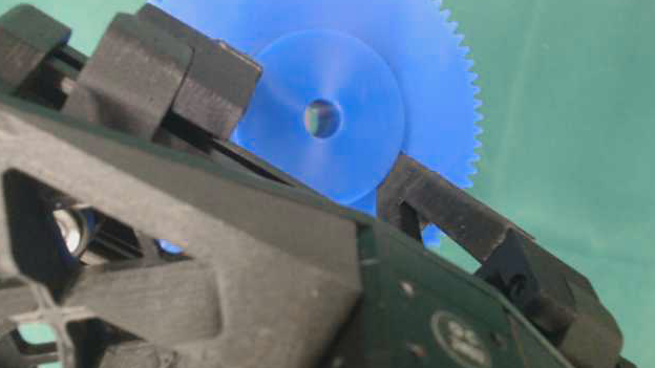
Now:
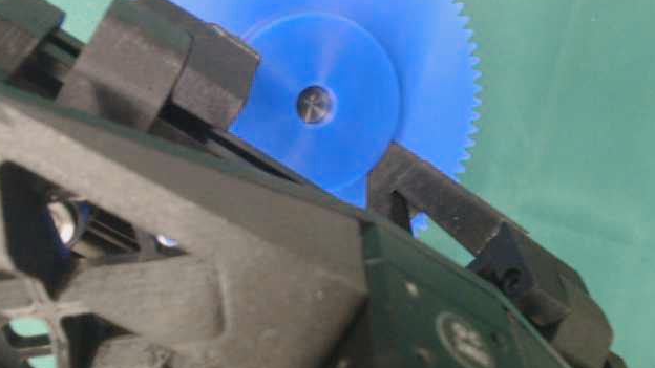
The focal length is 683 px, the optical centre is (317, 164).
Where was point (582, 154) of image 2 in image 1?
[571, 169]
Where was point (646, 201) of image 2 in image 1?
[630, 212]
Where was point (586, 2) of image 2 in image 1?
[575, 30]
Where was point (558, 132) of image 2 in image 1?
[550, 149]
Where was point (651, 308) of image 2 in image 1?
[635, 310]
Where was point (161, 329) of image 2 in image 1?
moved
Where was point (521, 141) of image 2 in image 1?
[516, 157]
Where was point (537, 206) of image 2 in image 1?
[531, 217]
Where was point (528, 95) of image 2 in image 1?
[522, 116]
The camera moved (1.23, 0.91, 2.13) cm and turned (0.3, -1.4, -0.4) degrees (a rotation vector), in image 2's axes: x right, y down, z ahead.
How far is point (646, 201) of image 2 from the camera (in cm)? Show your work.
Match in image 1: (630, 212)
Lens distortion: small
Without the rotation = (630, 212) rotated by (-0.3, 1.4, 0.4) degrees = (650, 218)
Parallax in y = 218 − 201 = 17 px
Pixels from centre = 218 − 164 = 54 px
Depth = (focal length × move down − pixels from centre × move ahead) ÷ parallax = (683 × 0.91 − 54 × 2.13) ÷ 17 = (621.53 − 115.02) ÷ 17 = 506.51 ÷ 17 = 29.8 cm
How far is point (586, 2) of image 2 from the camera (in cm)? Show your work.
Match in image 1: (575, 30)
Lens distortion: small
Without the rotation = (575, 30) rotated by (-0.3, 1.4, 0.4) degrees = (595, 34)
Parallax in y = 34 − 2 = 32 px
Pixels from centre = 34 − 164 = -130 px
Depth = (focal length × move down − pixels from centre × move ahead) ÷ parallax = (683 × 0.91 − (-130) × 2.13) ÷ 32 = (621.53 − (-276.9)) ÷ 32 = 898.43 ÷ 32 = 28.1 cm
